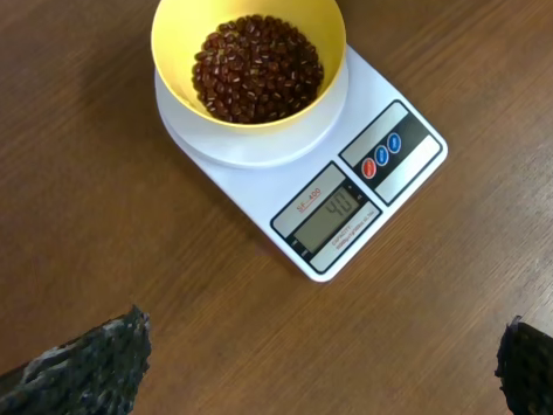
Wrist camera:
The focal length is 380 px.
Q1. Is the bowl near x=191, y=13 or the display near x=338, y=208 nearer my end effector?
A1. The display.

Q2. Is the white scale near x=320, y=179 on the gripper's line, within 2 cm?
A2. Nope.

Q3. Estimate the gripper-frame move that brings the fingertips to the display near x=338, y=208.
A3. Right 0.6 cm, down 5.6 cm and forward 18.6 cm.

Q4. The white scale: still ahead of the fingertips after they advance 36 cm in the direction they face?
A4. Nope.

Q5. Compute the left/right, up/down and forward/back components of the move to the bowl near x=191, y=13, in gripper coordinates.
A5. Left 9.4 cm, up 7.7 cm and forward 21.4 cm.

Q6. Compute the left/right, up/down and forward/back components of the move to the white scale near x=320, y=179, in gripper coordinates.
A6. Left 0.7 cm, down 3.6 cm and forward 19.5 cm.

